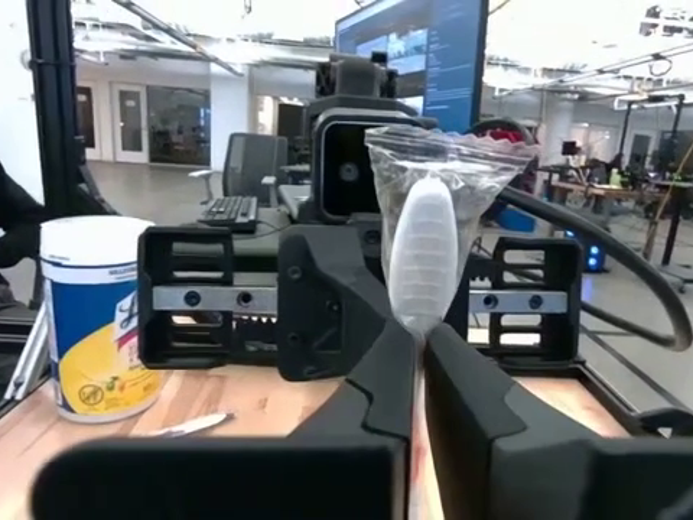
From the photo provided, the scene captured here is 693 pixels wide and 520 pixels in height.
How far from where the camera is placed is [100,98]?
5385 millimetres

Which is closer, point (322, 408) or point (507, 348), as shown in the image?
point (322, 408)

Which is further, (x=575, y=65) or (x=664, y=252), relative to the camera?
(x=575, y=65)

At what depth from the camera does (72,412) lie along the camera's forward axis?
0.513 meters

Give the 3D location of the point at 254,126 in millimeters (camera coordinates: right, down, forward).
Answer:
(-1064, -1564, 5544)

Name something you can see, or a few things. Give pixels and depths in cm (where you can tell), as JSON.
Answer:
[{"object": "clear wrapper", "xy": [419, 237]}, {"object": "white-lidded tub", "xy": [94, 325], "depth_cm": 49.0}]

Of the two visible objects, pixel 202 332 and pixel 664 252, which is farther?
pixel 664 252

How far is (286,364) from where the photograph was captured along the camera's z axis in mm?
177

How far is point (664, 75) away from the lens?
5175mm

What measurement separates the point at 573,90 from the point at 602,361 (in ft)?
13.132

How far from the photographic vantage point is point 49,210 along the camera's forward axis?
0.605 m

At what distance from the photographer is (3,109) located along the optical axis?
3.414 m

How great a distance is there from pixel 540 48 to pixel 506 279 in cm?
613.1

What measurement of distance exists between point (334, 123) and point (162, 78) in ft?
19.373

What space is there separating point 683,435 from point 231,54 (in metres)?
5.682

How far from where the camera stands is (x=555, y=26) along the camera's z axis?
5.273 metres

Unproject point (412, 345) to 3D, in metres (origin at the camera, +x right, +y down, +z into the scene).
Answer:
(0.013, 0.017, 0.090)

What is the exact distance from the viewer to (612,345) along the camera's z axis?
2951mm
